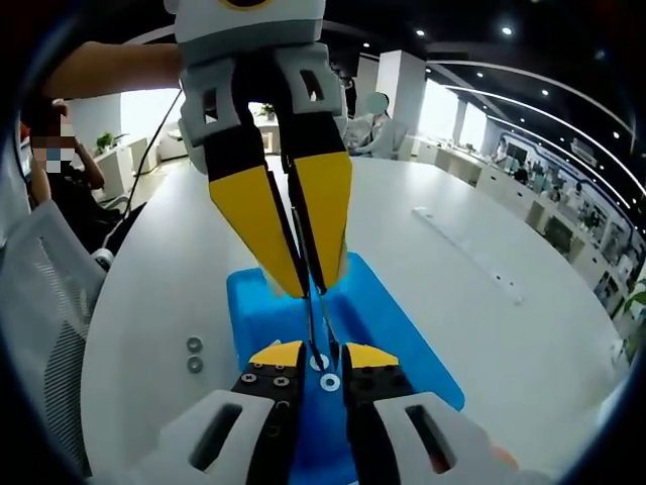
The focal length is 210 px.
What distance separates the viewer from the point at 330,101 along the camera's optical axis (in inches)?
3.01

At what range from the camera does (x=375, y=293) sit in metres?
0.175

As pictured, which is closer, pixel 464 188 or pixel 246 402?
pixel 246 402

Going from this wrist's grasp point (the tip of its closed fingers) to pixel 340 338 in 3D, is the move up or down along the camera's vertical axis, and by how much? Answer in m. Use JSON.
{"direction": "down", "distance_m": 0.020}

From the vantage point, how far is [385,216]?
15.26 inches

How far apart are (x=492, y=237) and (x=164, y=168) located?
435.3 centimetres

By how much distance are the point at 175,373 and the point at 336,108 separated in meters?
0.218

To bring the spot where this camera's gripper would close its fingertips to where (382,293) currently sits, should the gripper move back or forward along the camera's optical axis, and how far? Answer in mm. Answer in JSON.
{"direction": "forward", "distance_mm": 42}

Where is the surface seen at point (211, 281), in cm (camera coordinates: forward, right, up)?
(21.7, -12.9, -3.9)

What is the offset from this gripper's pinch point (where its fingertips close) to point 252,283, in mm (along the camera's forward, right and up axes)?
(42, -63, 32)

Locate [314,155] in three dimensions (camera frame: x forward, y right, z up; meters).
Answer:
(0.071, -0.004, 0.033)

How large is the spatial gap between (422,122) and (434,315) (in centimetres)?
483.7

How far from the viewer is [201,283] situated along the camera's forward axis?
212mm

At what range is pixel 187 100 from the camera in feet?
0.217

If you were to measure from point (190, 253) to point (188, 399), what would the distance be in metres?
0.193

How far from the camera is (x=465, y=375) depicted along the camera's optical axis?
0.486ft

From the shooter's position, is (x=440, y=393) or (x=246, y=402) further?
(x=440, y=393)

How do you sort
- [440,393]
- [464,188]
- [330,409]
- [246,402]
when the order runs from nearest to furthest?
[246,402]
[440,393]
[330,409]
[464,188]

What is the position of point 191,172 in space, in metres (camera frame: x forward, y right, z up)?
(0.521, -0.400, 0.224)

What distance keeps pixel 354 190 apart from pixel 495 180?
7.609 feet

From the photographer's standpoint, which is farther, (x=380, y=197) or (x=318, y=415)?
(x=380, y=197)

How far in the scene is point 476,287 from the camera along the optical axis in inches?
9.95

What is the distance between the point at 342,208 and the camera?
0.238 ft

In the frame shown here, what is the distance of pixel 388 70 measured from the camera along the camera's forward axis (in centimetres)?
289.2

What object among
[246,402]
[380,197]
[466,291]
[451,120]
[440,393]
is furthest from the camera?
[451,120]

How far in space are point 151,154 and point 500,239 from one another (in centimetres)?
458.9

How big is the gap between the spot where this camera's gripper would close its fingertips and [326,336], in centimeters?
5.7
